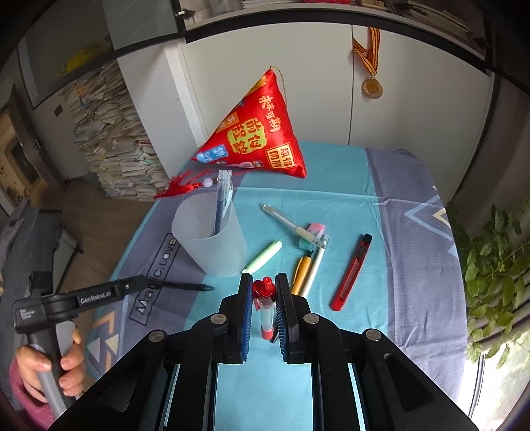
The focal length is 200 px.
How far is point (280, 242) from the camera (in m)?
0.28
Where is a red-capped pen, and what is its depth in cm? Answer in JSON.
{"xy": [265, 308], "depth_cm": 12.1}
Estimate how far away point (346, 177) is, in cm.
35.7
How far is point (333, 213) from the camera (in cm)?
31.0
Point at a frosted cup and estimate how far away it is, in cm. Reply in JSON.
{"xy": [210, 239], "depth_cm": 19.7}
